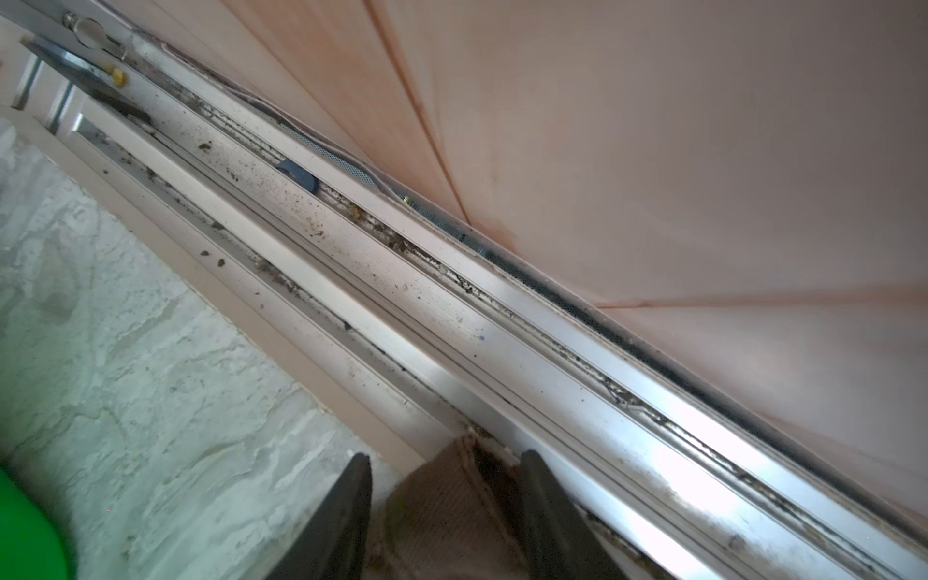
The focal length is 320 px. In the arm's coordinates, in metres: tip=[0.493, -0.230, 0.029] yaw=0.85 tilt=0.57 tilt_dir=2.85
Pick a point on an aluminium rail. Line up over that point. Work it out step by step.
Aluminium rail: pixel (501, 322)
Where the gripper would land: (460, 426)
Error right in the picture ≈ 0.014 m
Error up in the picture ≈ 0.036 m
Picture right, in the arm's axes = (cos(yaw), sin(yaw)) = (cos(0.85), sin(0.85)) = (0.660, 0.751)
Picture up, in the arm's axes = (-sin(yaw), cos(yaw)) = (-0.751, 0.660)
Move = error right · picture right + error up · picture up = 0.014 · (0.660, 0.751) + 0.036 · (-0.751, 0.660) = (-0.018, 0.034) m
Target = tip + move = (0.493, -0.230) + (-0.018, 0.034) = (0.475, -0.196) m
Distance to move = √((-0.018)² + 0.034²) = 0.038 m
Lined up to begin with (within 0.02 m)? 0.038 ≥ 0.02, so no
